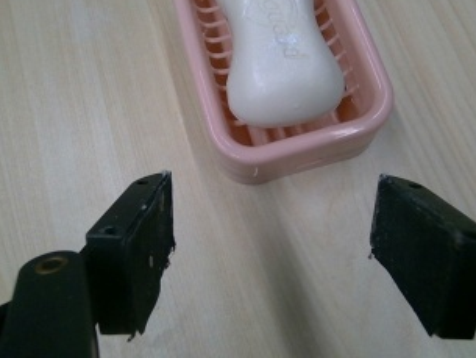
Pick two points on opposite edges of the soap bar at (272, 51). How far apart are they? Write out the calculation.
Real size ≈ 4.0 cm
Opposite edges: (233, 57), (326, 43)
Apparent size = √((326 − 233)² + (57 − 43)²) = 94 px
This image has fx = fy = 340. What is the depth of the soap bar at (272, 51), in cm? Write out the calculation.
Depth = focal length × real size / apparent size = 340 × 4.0 / 94 = 14.5 cm
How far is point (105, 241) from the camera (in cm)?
6.7
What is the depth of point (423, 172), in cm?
17.4
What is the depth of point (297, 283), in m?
0.163
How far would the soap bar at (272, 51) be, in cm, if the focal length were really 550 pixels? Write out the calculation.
Depth = focal length × real size / apparent size = 550 × 4.0 / 94 = 23.4 cm
